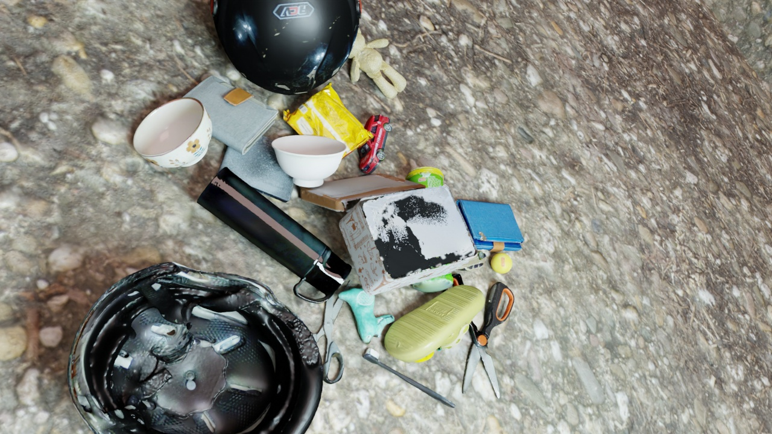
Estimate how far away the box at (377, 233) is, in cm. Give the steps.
Edge pixels: (301, 191), (476, 257)
Actual size parallel to the image plane ≈ 29.4 cm
Size in pixels = √((476 - 301)² + (257 - 191)²) = 187 px
Focal length ≈ 550 px
Depth = focal length · actual size / size in pixels = 550 · 29.4 / 187 = 86.5 cm
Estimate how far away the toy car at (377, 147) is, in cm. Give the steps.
Edge pixels: (381, 114), (366, 174)
Actual size parallel to the image plane ≈ 11.2 cm
Size in pixels = √((381 - 366)² + (174 - 114)²) = 62 px
Depth = focal length · actual size / size in pixels = 550 · 11.2 / 62 = 99.4 cm
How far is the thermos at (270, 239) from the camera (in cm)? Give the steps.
Edge pixels: (209, 182), (335, 291)
Actual size parallel to the image plane ≈ 24.8 cm
Size in pixels = √((335 - 209)² + (291 - 182)²) = 167 px
Depth = focal length · actual size / size in pixels = 550 · 24.8 / 167 = 81.7 cm
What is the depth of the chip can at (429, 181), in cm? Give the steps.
Edge pixels: (426, 166), (432, 292)
Actual size parallel to the image plane ≈ 22.5 cm
Size in pixels = √((432 - 426)² + (292 - 166)²) = 126 px
Depth = focal length · actual size / size in pixels = 550 · 22.5 / 126 = 98.2 cm
